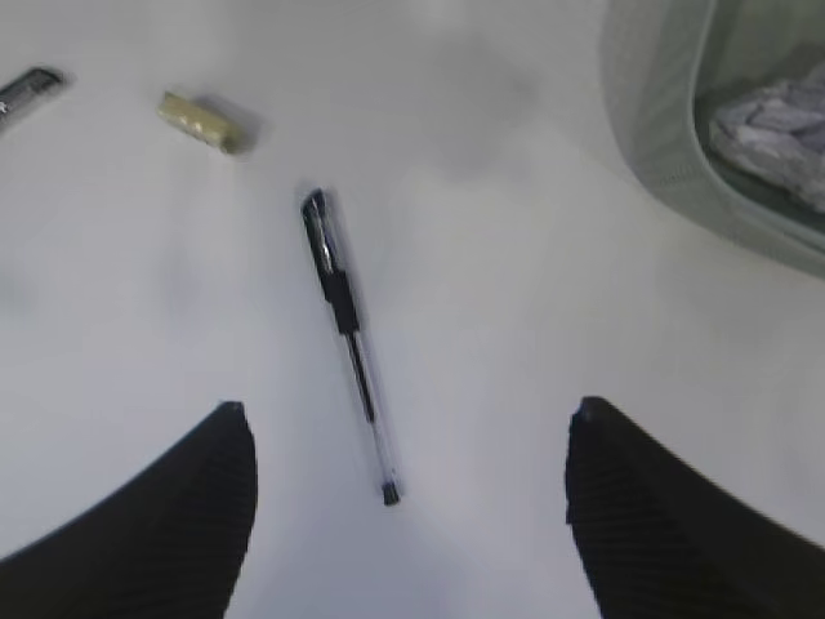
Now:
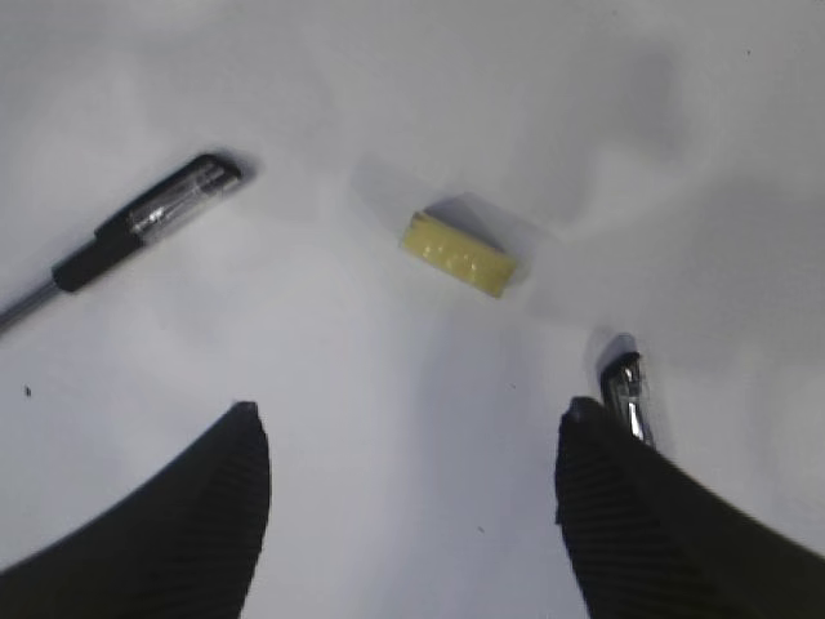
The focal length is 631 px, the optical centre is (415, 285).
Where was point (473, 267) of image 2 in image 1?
[205, 125]
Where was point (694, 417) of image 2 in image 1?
[364, 236]
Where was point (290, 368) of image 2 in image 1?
[94, 215]
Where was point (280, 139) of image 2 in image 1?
[88, 60]
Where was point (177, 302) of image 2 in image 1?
[14, 171]
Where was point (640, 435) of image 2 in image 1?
[326, 243]
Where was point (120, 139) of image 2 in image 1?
out of view
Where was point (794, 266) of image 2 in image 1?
[413, 136]
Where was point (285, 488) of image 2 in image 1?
[90, 304]
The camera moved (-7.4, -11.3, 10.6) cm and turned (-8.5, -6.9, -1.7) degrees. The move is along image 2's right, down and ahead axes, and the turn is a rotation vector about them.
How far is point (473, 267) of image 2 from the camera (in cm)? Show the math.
Match in image 1: (205, 125)
Lens distortion: small
Corrected for the turn = (205, 125) rotated by (8.5, 6.9, 1.7) degrees = (285, 22)
Shift in y = 22 − 267 = -245 px
Pixels from centre = 22 − 285 = -263 px
Depth = (focal length × move down − pixels from centre × move ahead) / shift = (631 × (-11.3) − (-263) × 10.6) / (-245) = (-7130.3 − (-2787.8)) / (-245) = -4342.5 / (-245) = 17.7 cm
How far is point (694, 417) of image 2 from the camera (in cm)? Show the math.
Match in image 1: (364, 236)
Lens distortion: small
Corrected for the turn = (364, 236) rotated by (8.5, 6.9, 1.7) degrees = (443, 140)
Shift in y = 140 − 417 = -277 px
Pixels from centre = 140 − 285 = -145 px
Depth = (focal length × move down − pixels from centre × move ahead) / shift = (631 × (-11.3) − (-145) × 10.6) / (-277) = (-7130.3 − (-1537)) / (-277) = -5593.3 / (-277) = 20.2 cm
